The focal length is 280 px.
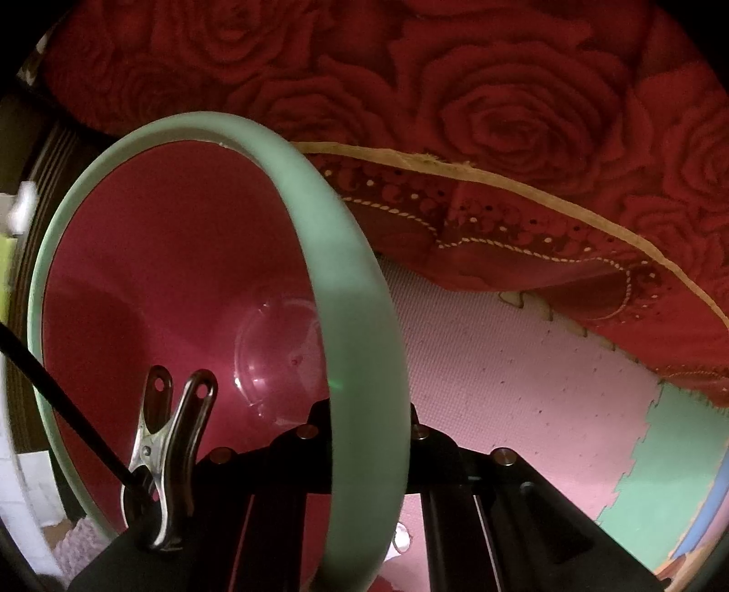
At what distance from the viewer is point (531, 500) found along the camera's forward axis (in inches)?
2.01

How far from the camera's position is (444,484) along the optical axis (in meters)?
0.060

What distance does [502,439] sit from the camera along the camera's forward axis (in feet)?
0.918

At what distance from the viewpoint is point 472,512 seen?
0.050 metres

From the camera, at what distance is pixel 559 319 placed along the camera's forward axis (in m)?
0.284

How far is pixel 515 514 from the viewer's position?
0.160 feet

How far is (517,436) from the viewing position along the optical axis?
0.278 m
